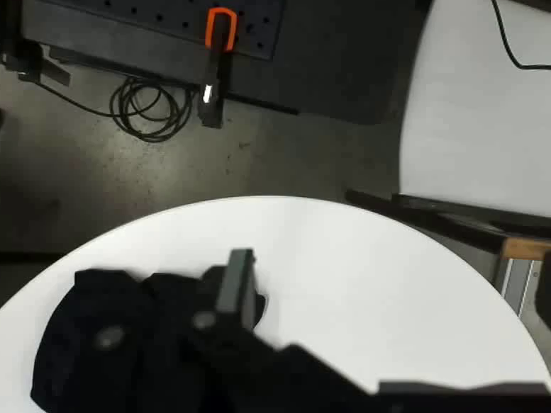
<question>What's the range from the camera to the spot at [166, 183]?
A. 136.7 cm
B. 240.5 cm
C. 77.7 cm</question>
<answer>A.</answer>
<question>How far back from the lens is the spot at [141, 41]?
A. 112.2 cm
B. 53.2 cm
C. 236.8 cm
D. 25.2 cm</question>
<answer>B.</answer>
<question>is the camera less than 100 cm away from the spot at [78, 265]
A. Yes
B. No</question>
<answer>A.</answer>
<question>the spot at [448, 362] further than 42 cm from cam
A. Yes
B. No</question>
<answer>A.</answer>
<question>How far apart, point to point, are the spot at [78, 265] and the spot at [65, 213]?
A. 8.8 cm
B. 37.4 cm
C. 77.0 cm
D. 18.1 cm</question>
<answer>C.</answer>
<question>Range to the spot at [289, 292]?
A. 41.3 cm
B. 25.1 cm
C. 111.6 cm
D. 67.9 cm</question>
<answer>D.</answer>
